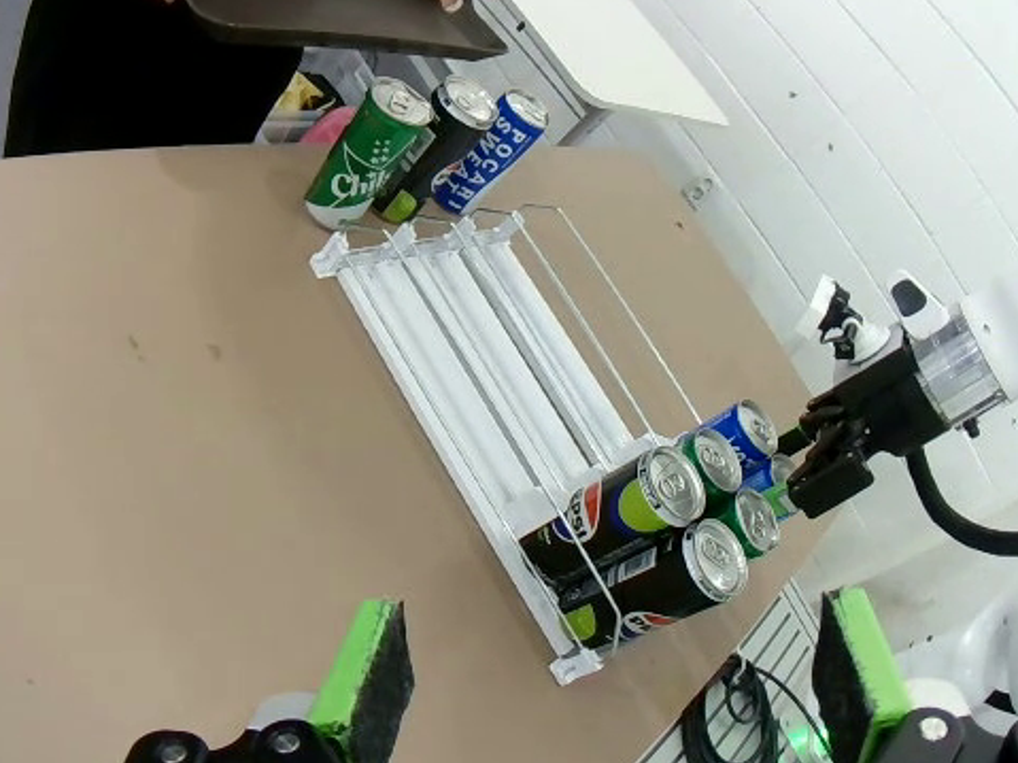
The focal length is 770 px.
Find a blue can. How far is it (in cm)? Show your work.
Pixel: (742, 426)
Edges: (725, 410), (768, 457)
Span in pixels = sqrt((768 - 725)^2 + (457 - 410)^2) = 64 px
True span ≈ 5.2 cm
Distance from the camera = focal length * true span / span in pixels = 770 * 5.2 / 64 = 62.6 cm
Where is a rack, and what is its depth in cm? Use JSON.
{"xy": [526, 426], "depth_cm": 63.6}
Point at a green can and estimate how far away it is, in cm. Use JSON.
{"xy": [747, 513], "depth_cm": 53.0}
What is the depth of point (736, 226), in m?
2.07
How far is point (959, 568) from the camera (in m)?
1.78
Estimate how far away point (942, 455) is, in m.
1.78
